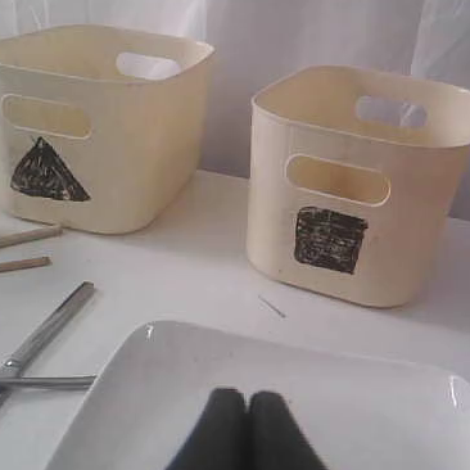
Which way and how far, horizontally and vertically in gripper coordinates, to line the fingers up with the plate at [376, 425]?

Right 8.3 cm; down 15.8 cm

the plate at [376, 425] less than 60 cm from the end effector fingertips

Yes

